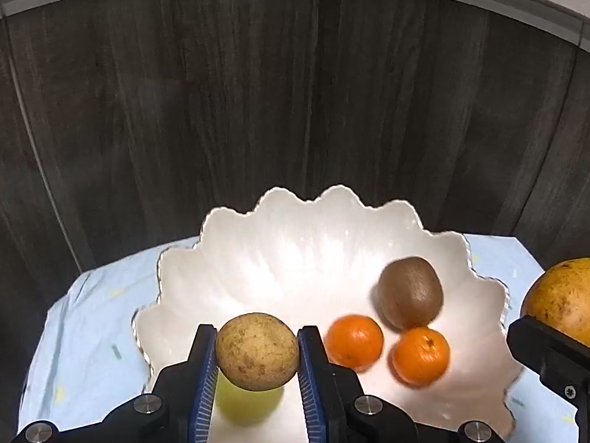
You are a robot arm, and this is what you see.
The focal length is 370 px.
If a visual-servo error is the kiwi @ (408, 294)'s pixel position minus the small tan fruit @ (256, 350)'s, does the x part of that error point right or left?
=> Right
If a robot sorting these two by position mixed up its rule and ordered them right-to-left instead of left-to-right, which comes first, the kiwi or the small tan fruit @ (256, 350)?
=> The kiwi
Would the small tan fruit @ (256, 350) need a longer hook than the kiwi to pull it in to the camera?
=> No
